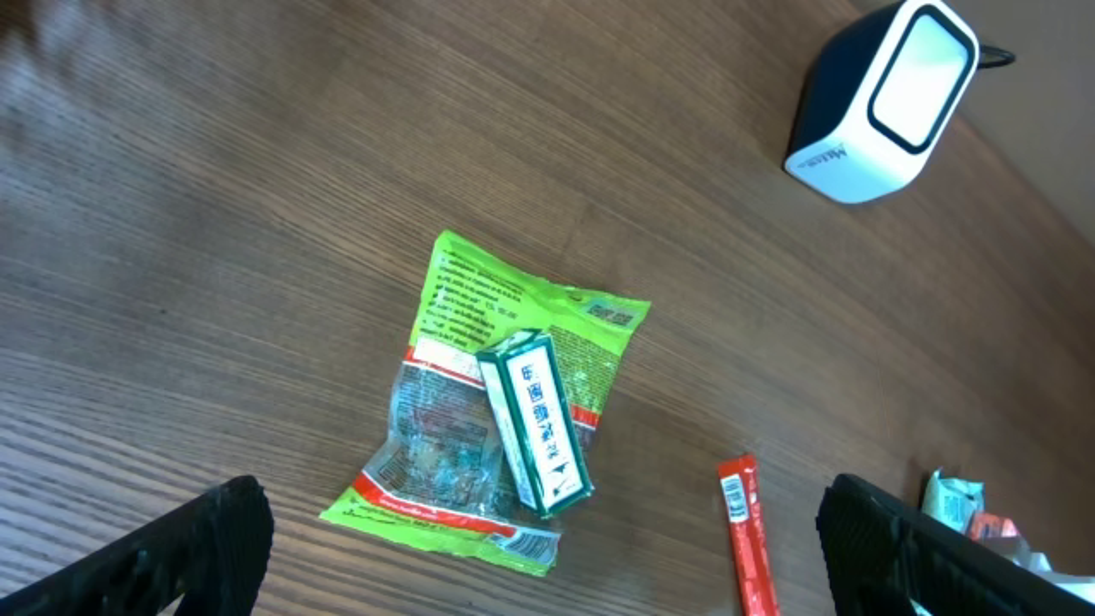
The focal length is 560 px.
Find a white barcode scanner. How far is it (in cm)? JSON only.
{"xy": [892, 74], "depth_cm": 37.2}
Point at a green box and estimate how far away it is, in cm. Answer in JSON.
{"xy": [519, 367], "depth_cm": 28.4}
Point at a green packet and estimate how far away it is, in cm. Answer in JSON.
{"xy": [432, 498], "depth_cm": 28.2}
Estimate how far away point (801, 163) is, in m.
0.42
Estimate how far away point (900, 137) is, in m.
0.39
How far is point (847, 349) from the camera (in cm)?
46.3
